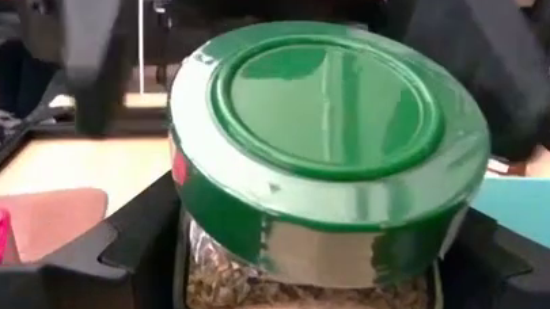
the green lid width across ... 44 millimeters
